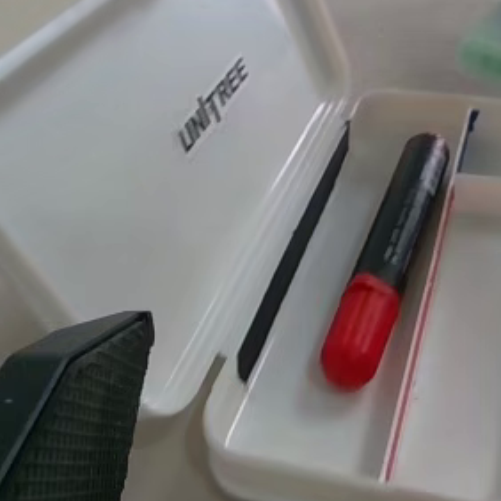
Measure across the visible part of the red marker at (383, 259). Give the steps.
Physical span ≈ 1.4 cm
Edge pixels: (361, 251), (407, 269)
Span in pixels = √((407 - 361)² + (269 - 251)²) = 49 px
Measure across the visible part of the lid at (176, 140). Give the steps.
Physical span ≈ 8.7 cm
Edge pixels: (78, 4), (271, 272)
Span in pixels = √((271 - 78)² + (272 - 4)²) = 330 px
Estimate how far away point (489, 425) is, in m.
0.17
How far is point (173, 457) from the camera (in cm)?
16.4
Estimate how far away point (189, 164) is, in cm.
18.3
